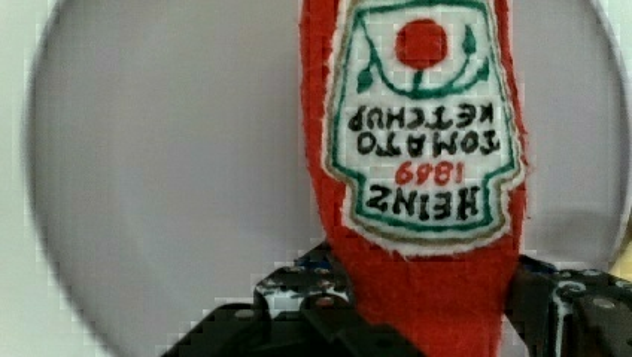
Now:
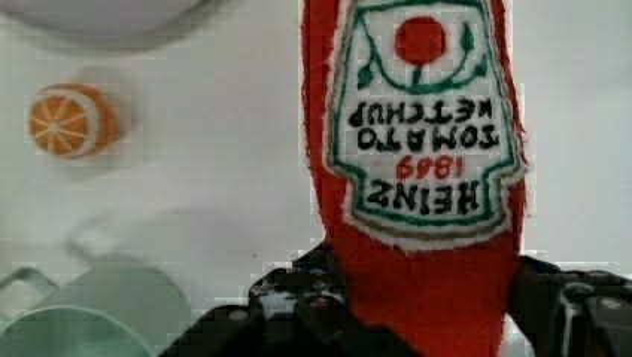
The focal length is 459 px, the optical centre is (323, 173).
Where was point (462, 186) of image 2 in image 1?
moved
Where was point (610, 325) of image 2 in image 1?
on the gripper
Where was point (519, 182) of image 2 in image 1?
moved
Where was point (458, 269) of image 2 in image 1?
moved
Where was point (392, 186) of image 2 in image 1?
moved
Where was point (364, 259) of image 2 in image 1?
moved
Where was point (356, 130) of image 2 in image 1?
moved
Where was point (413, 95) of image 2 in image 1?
moved
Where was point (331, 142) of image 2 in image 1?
moved
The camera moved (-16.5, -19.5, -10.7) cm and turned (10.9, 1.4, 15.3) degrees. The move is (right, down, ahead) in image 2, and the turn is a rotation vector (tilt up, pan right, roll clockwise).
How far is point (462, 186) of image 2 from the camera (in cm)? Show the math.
In image 1: it moved, so can't triangulate
Depth by eye ~ 13.5 cm
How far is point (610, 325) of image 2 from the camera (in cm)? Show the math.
In image 1: it moves with the camera, so can't triangulate
Depth by eye ~ 9.9 cm
